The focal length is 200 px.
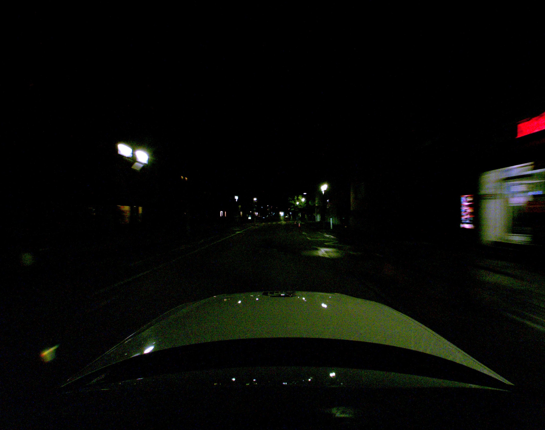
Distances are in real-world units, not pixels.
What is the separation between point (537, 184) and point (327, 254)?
755 centimetres

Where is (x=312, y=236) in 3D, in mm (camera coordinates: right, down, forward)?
(2569, 1578, 14433)

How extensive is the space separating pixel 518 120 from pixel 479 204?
644cm

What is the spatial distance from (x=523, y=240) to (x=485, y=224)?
1.22 m

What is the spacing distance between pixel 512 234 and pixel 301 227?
1715 centimetres

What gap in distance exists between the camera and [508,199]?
23.5ft

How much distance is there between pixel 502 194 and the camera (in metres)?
7.32

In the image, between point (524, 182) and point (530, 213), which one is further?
point (524, 182)

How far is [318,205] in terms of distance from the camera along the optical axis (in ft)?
119

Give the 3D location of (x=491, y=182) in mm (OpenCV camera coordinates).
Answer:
(7638, -1108, 7224)

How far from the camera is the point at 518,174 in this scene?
23.7 ft

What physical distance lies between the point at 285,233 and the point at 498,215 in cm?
1205

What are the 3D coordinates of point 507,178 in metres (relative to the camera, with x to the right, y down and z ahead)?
(7.85, -1.18, 6.94)

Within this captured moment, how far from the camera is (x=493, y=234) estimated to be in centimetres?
720

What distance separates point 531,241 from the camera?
231 inches

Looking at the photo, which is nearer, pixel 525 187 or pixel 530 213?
pixel 530 213

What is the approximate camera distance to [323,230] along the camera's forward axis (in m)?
19.1

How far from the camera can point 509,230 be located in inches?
297

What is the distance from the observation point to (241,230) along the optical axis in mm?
21109

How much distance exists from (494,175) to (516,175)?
548mm
